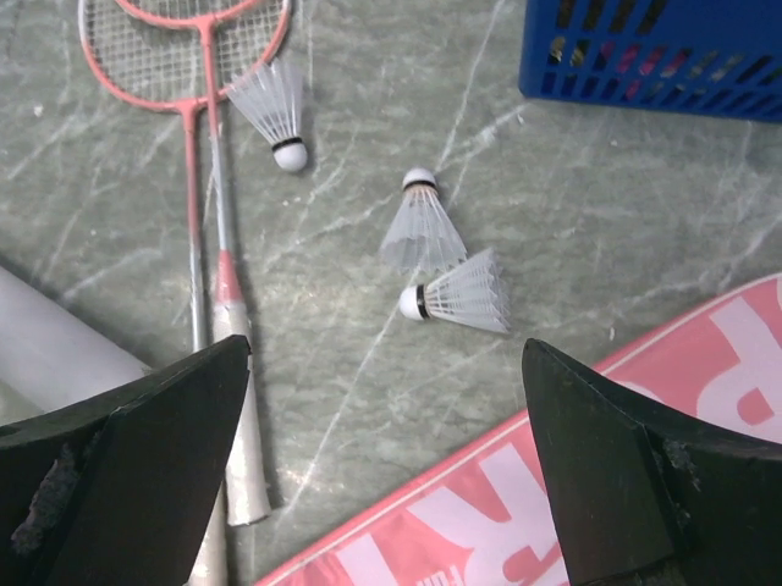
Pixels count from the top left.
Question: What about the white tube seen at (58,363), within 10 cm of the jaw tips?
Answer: nope

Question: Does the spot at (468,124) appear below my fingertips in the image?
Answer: nope

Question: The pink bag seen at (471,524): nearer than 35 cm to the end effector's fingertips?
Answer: yep

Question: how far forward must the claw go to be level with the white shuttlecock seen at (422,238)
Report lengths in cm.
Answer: 16.8 cm

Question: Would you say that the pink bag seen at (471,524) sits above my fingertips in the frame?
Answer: nope

